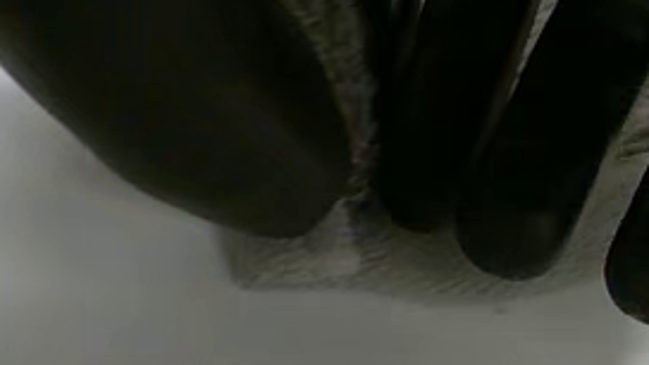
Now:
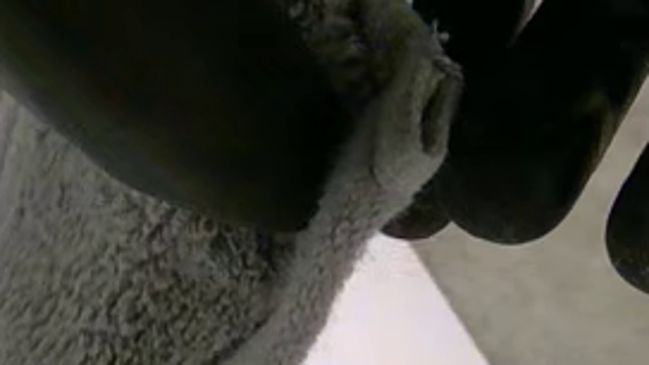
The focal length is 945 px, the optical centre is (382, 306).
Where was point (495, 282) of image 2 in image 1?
out of view
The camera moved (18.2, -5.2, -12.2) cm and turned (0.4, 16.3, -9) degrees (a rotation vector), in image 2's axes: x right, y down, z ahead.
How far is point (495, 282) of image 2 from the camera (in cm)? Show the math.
In image 1: out of view, so can't triangulate
Estimated depth ≈ 71.6 cm
